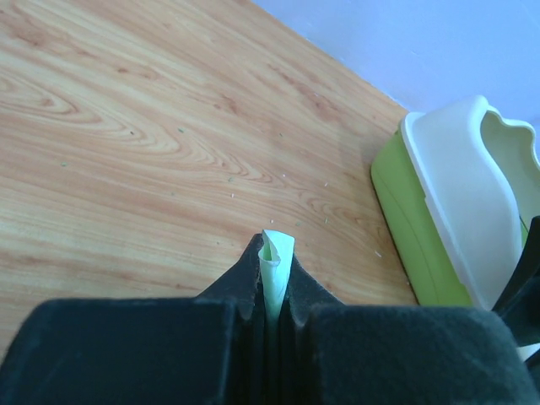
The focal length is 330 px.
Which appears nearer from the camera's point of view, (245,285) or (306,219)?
(245,285)

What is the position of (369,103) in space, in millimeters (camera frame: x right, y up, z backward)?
(167, 182, -585)

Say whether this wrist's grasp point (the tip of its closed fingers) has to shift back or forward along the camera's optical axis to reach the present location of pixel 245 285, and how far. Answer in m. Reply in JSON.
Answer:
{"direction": "back", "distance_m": 0.060}

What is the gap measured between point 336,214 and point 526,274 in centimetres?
19.1

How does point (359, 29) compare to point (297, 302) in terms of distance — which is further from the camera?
point (359, 29)

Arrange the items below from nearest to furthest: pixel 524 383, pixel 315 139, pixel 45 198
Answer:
pixel 524 383 → pixel 45 198 → pixel 315 139

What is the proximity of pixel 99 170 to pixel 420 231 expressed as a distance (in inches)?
13.25

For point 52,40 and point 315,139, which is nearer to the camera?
point 52,40

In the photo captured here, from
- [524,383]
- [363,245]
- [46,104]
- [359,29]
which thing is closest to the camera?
[524,383]

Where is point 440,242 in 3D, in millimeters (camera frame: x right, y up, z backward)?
(181, -40, -358)

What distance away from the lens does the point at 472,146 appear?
353 millimetres

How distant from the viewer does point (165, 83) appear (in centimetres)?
32.6

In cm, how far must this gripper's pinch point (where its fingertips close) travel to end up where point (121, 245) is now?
13.7

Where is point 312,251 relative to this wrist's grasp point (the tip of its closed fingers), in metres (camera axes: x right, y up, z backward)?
(0.039, -0.029, -0.191)

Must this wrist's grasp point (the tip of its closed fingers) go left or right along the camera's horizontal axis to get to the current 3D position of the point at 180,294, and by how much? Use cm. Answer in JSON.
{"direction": "left", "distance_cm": 6.9}

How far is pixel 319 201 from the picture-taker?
1.257ft

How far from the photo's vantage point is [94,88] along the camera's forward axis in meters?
0.276

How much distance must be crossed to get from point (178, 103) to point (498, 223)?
1.120 ft

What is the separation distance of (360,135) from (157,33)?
0.315m

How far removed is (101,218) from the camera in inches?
9.18

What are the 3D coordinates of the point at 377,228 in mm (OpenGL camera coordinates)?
(132, -29, -427)

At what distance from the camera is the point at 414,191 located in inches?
15.25

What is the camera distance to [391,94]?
649mm

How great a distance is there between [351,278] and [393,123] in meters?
0.367

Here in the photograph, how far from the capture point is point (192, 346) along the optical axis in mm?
31

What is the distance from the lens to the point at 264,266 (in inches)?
4.18

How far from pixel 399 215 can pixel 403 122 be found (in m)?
0.116
